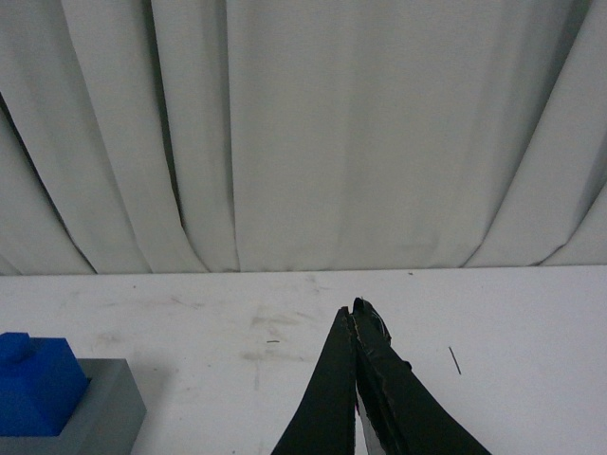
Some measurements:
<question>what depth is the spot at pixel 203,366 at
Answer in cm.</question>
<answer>42.3</answer>
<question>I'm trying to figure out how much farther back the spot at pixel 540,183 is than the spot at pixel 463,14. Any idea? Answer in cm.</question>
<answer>11.1</answer>
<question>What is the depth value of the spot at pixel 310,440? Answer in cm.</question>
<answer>6.0</answer>
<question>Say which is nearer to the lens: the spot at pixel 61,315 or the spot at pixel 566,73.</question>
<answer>spot at pixel 566,73</answer>
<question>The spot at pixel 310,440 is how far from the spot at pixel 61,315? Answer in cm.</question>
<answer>54.3</answer>
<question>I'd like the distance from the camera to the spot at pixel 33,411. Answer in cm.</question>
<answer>25.6</answer>
